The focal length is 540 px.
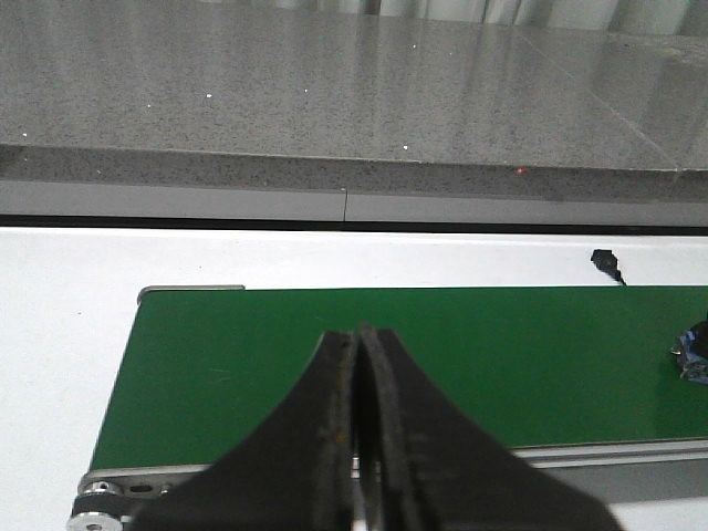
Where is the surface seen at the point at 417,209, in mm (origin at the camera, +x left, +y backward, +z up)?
(-73, -631, 37)

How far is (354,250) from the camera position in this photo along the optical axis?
60.3cm

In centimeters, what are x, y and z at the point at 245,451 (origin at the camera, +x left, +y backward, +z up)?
(1.4, -7.1, -2.7)

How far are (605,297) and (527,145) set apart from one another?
235 millimetres

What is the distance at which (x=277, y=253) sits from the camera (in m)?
0.586

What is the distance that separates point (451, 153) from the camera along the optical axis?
602 mm

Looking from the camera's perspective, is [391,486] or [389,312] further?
[389,312]

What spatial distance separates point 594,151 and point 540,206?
0.088 m

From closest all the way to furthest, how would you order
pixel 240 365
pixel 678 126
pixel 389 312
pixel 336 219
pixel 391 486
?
pixel 391 486 → pixel 240 365 → pixel 389 312 → pixel 336 219 → pixel 678 126

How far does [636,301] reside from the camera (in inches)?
18.12

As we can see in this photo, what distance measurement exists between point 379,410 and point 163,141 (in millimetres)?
536

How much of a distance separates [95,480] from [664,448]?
340 mm

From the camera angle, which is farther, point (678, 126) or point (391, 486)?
point (678, 126)

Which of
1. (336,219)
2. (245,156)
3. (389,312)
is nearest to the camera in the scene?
(389,312)

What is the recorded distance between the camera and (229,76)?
0.739 metres

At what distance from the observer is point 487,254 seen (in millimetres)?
617

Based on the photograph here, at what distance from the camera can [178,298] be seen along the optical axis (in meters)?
0.416

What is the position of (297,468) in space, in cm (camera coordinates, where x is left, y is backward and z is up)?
(0.7, -6.6, -2.8)

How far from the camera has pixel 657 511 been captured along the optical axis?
37.9 centimetres

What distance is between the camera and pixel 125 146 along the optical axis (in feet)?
1.798

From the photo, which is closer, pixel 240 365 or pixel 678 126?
pixel 240 365

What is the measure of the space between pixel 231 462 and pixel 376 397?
0.031 metres

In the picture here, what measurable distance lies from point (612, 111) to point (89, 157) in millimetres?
661
